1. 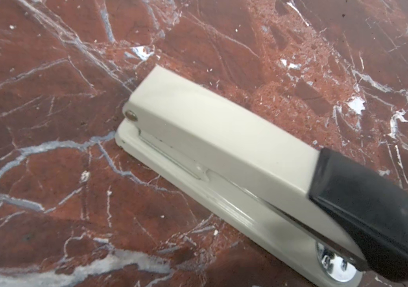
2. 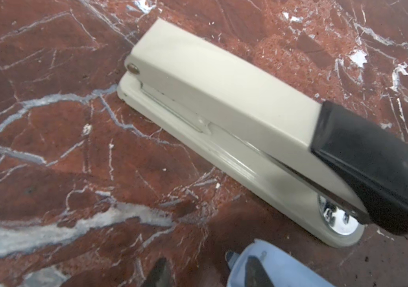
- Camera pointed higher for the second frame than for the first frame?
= no
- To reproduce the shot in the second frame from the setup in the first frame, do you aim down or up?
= down
